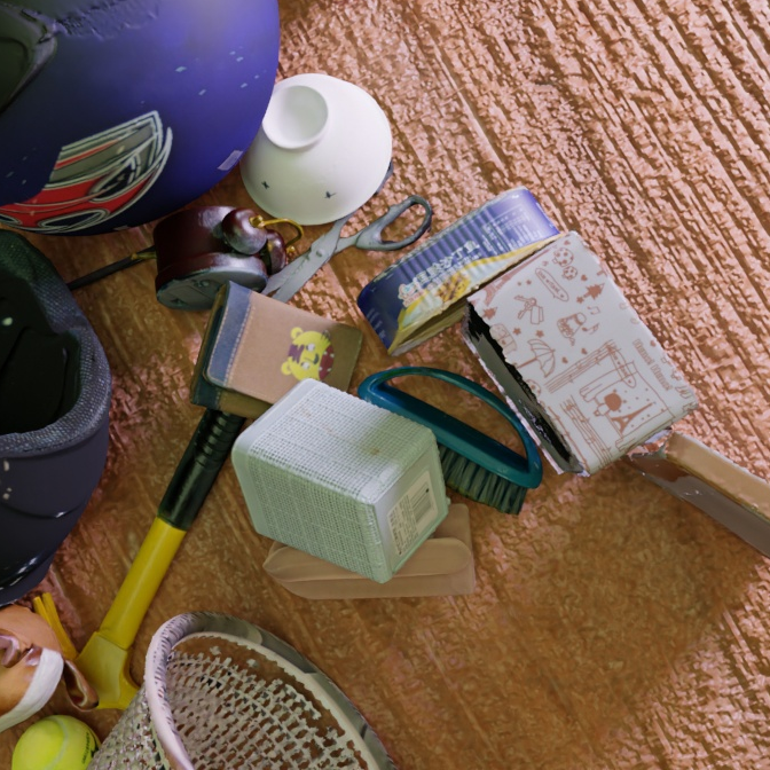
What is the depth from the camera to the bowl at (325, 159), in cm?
76.8
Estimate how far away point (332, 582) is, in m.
0.709
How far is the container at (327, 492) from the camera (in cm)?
69.7
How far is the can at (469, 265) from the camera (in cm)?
74.8
